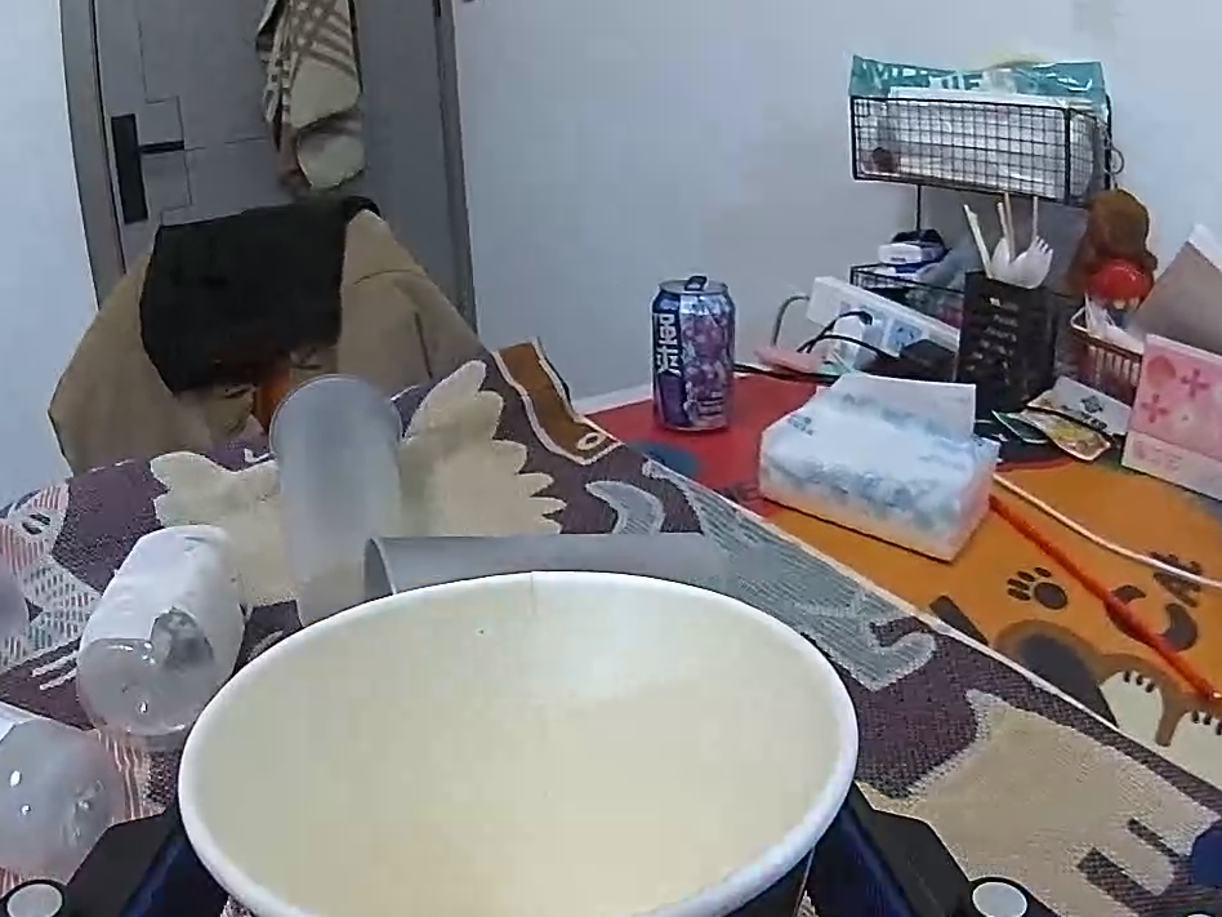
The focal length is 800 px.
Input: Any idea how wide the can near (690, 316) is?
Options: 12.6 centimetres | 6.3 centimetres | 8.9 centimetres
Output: 6.3 centimetres
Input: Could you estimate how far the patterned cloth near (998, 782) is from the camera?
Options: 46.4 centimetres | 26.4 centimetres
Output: 26.4 centimetres
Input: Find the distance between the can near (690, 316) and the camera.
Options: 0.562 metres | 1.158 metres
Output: 0.562 metres
